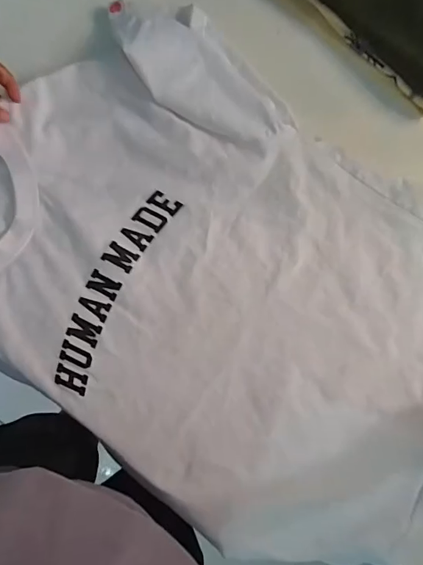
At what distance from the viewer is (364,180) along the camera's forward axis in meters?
0.53

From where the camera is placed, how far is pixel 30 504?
26.7cm

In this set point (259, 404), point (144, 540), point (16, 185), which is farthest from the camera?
point (259, 404)

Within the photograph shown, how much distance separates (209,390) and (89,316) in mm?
170

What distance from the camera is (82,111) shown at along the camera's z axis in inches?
18.46

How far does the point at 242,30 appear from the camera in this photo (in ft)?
1.67

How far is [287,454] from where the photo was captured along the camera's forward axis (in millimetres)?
510

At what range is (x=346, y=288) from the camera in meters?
0.54

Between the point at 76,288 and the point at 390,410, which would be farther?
the point at 390,410

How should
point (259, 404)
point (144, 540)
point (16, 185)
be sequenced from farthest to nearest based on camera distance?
point (259, 404) → point (16, 185) → point (144, 540)

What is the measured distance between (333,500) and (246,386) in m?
0.17

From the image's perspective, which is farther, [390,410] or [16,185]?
[390,410]

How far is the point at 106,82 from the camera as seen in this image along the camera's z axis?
46.7 cm

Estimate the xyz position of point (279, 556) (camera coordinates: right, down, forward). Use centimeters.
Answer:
(8.2, 33.3, 51.9)

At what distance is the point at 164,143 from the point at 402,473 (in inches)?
19.91

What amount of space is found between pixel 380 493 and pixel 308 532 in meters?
0.10

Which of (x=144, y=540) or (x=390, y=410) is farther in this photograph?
(x=390, y=410)

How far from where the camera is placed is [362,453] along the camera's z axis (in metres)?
0.53

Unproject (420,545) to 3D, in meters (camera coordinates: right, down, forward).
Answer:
(0.262, 0.329, 0.540)

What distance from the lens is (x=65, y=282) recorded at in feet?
1.60

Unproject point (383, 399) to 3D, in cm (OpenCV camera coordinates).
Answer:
(21.7, 14.9, 53.8)

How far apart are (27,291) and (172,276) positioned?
0.17 m

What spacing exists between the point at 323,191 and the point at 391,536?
438 mm
